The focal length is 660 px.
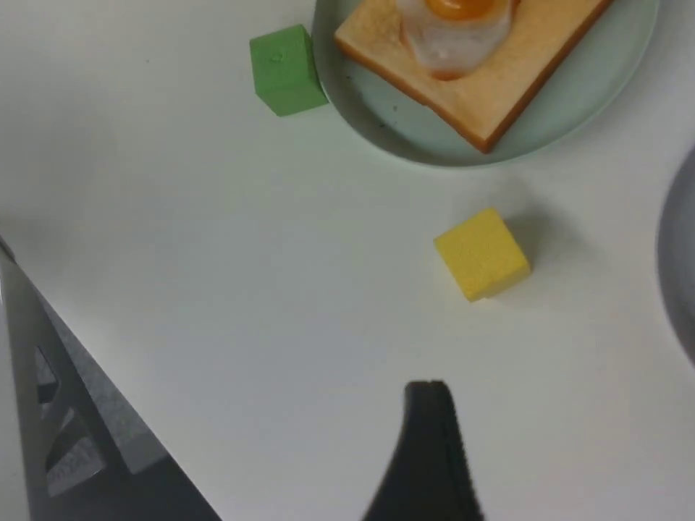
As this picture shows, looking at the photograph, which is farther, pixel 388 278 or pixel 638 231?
pixel 388 278

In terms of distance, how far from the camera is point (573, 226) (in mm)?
350

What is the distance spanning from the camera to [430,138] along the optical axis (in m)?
0.38

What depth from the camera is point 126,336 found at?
1.373 ft

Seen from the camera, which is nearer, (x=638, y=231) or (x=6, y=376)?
(x=638, y=231)

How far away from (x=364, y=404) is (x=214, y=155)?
0.18 m

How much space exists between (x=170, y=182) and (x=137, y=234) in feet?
0.13

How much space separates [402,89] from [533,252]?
0.12m

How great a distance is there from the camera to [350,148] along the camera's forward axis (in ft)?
1.30

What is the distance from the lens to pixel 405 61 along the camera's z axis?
374 mm

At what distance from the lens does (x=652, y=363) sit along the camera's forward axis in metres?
0.33

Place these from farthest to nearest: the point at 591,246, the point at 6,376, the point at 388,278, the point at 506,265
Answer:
the point at 6,376
the point at 388,278
the point at 591,246
the point at 506,265

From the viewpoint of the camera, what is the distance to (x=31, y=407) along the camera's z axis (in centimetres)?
45.4

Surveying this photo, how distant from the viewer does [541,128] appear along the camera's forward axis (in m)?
0.36

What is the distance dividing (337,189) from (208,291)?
0.10 meters

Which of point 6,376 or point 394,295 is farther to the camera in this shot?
point 6,376

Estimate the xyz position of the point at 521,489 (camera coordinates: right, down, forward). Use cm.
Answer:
(8.8, 11.7, 33.5)

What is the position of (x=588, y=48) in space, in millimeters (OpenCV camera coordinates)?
(130, -114, 362)

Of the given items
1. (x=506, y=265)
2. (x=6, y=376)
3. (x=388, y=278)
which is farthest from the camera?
(x=6, y=376)

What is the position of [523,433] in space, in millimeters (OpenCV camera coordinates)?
(91, 89, 340)

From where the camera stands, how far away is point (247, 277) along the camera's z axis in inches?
15.78

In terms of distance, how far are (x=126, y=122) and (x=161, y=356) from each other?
0.535 feet

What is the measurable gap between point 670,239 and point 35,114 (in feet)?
1.38
